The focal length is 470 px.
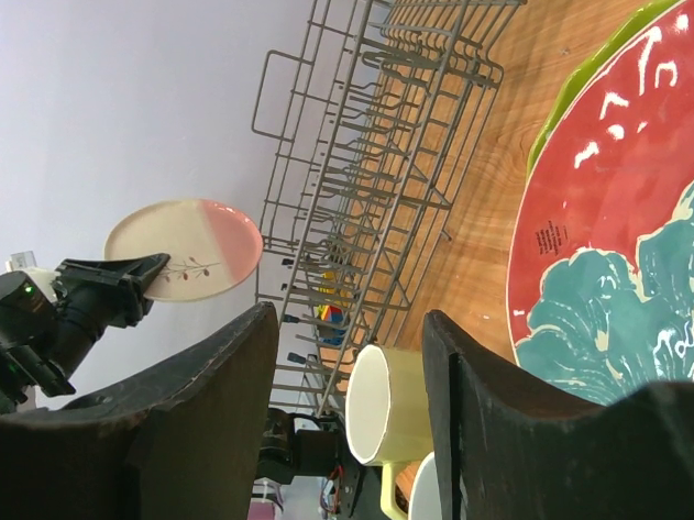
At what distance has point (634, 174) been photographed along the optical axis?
22.6 centimetres

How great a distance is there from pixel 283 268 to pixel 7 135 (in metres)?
0.512

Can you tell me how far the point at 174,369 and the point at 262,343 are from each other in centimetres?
3.6

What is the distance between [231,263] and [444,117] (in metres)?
0.346

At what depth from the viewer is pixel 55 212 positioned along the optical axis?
83.2 centimetres

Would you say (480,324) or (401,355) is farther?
(480,324)

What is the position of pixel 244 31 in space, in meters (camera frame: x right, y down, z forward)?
(-0.185, -0.416, 0.860)

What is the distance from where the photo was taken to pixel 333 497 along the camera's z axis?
2.175 feet

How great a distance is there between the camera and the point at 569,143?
26.0 centimetres

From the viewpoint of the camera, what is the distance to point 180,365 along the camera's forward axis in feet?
0.313

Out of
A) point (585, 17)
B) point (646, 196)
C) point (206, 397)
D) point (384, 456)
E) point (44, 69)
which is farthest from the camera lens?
point (44, 69)

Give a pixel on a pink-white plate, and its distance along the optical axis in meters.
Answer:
(186, 249), 0.671 meters

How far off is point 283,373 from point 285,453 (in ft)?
1.182

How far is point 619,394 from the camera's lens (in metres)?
0.207

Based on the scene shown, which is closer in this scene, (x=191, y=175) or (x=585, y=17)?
(x=585, y=17)

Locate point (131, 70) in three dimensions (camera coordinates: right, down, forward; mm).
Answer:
(-372, -328, 826)

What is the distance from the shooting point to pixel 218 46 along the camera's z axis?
85.3cm

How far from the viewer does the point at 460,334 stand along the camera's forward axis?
11.2cm
